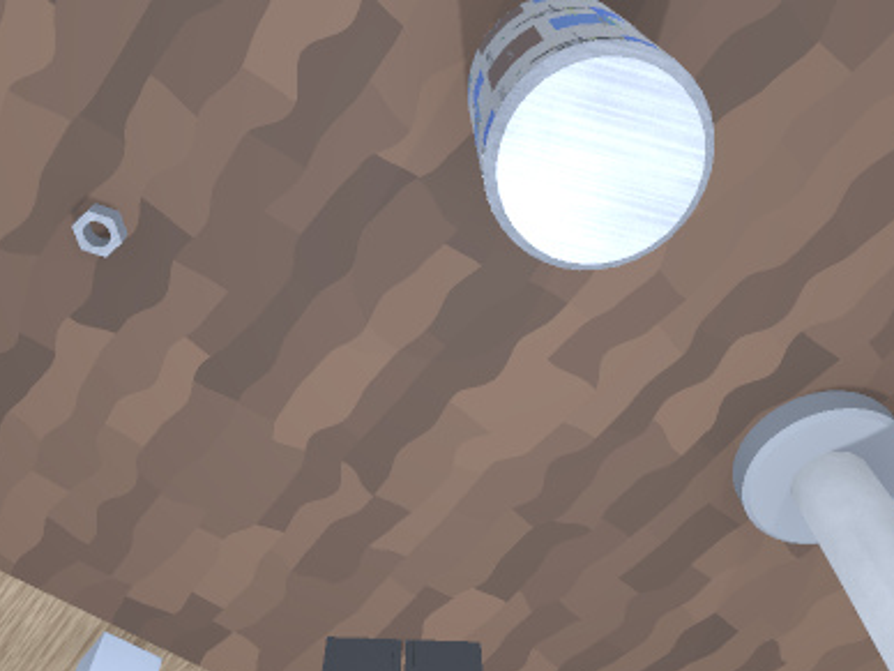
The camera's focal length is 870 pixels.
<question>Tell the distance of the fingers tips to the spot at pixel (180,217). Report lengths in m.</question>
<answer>about 0.301 m</answer>
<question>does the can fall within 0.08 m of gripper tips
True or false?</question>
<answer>false</answer>
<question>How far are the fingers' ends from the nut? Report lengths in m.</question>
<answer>about 0.313 m</answer>
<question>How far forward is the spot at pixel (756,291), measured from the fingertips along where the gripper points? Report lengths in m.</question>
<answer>about 0.286 m</answer>
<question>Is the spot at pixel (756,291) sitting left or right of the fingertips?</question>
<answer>right</answer>
